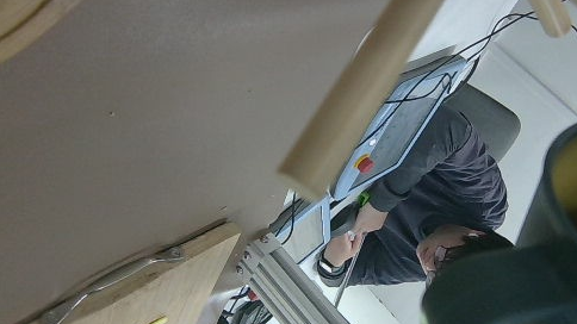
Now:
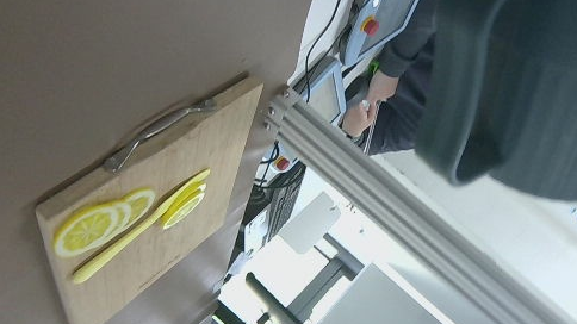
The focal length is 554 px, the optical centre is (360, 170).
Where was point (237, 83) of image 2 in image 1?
[212, 230]
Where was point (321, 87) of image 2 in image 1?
[306, 219]
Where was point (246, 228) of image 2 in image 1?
out of view
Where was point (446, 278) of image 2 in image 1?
out of view
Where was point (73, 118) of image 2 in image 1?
[7, 274]
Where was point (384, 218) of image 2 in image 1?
out of view
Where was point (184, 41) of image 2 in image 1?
[156, 193]
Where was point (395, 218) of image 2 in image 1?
out of view
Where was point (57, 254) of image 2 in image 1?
out of view
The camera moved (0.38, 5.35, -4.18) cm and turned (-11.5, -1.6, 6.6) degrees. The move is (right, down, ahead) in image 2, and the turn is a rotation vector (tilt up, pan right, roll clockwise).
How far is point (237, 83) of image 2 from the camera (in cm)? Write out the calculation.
In image 1: (212, 230)
Lens distortion: small
Without the rotation = (212, 230) rotated by (11.5, 1.6, -6.6) degrees = (230, 134)
Disparity in y = 134 - 83 = 51 px
Pixels from centre = 134 - 170 = -36 px
Depth = (focal length * move down - pixels from centre * move ahead) / disparity = (554 * 5.35 - (-36) * (-4.18)) / 51 = (2963.9 - 150.48) / 51 = 2813.42 / 51 = 55.2 cm
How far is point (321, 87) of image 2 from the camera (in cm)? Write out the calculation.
In image 1: (306, 219)
Lens distortion: small
Without the rotation = (306, 219) rotated by (11.5, 1.6, -6.6) degrees = (321, 113)
Disparity in y = 113 - 87 = 26 px
Pixels from centre = 113 - 170 = -57 px
Depth = (focal length * move down - pixels from centre * move ahead) / disparity = (554 * 5.35 - (-57) * (-4.18)) / 26 = (2963.9 - 238.26) / 26 = 2725.64 / 26 = 104.8 cm
